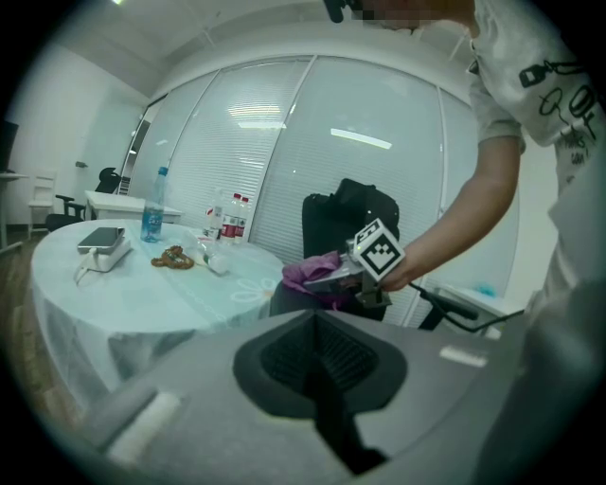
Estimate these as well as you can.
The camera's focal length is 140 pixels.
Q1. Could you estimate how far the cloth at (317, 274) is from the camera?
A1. about 0.278 metres

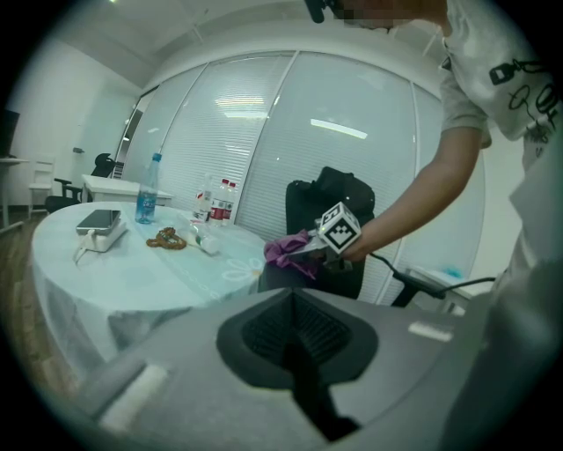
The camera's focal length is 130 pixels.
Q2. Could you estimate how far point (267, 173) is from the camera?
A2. about 0.837 metres

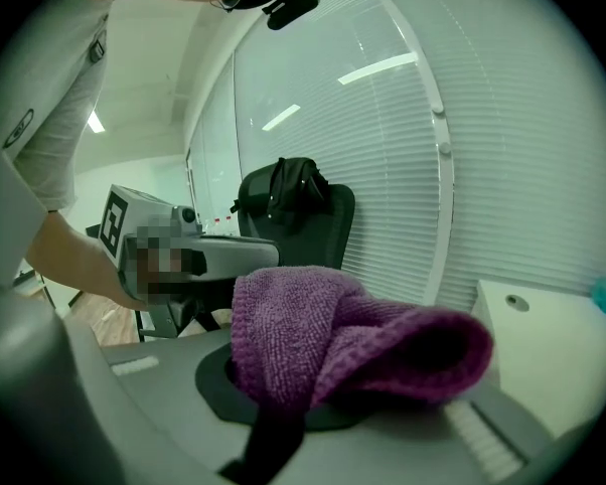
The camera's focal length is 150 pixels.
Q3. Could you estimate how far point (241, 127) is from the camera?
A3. about 0.888 metres

